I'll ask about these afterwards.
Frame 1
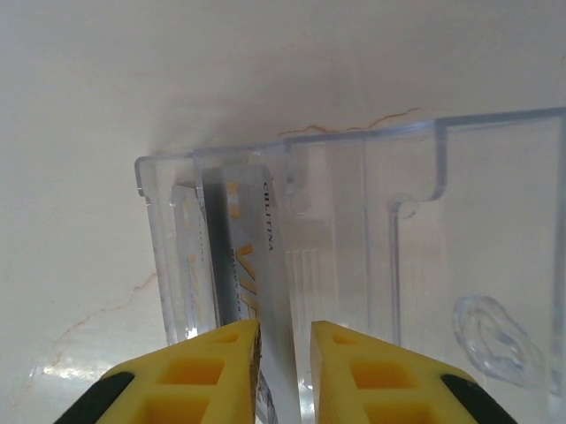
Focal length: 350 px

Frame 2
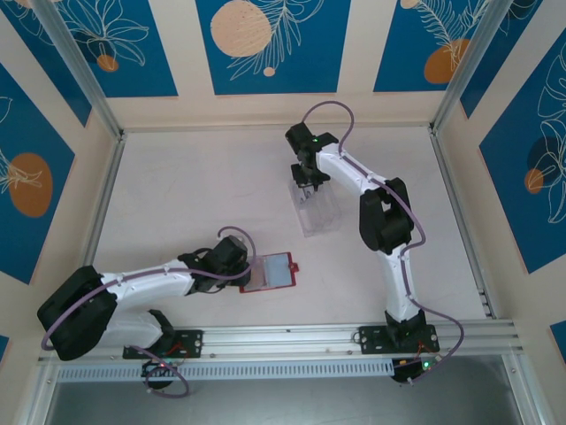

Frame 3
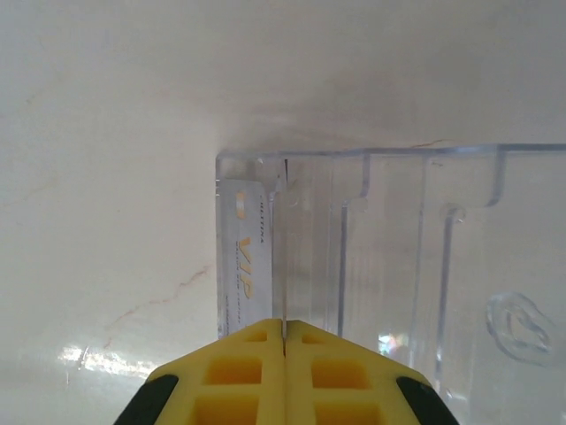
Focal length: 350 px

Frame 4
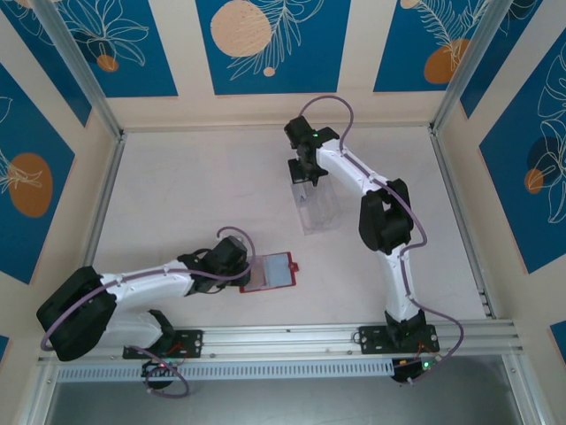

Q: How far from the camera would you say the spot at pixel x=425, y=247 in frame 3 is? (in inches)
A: 7.0 inches
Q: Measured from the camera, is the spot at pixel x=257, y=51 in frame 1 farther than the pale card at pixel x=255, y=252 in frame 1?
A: yep
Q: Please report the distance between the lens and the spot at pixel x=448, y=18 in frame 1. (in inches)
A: 5.8 inches
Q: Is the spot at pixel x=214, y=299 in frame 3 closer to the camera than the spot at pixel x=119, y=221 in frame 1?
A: nope
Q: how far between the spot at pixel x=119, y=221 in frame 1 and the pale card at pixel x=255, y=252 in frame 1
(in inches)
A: 3.2 inches
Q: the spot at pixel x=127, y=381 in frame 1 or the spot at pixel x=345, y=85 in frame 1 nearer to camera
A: the spot at pixel x=127, y=381 in frame 1
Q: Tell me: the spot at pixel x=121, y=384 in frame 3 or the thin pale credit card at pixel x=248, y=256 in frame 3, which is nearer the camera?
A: the thin pale credit card at pixel x=248, y=256 in frame 3
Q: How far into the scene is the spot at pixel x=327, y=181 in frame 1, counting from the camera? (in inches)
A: 6.1 inches
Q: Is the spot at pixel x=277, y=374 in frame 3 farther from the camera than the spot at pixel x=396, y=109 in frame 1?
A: nope
